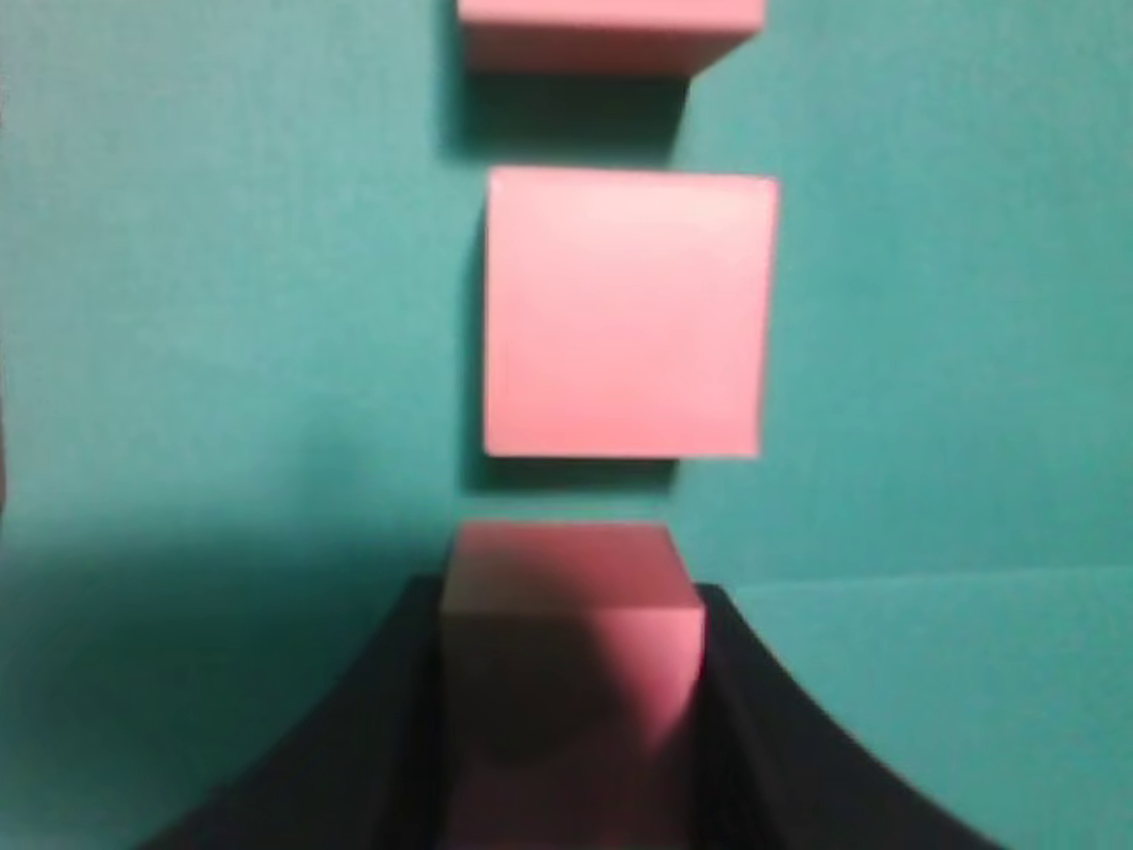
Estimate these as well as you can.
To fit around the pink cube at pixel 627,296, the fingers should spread 3.0 centimetres.
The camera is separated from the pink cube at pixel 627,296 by 9.0 centimetres.
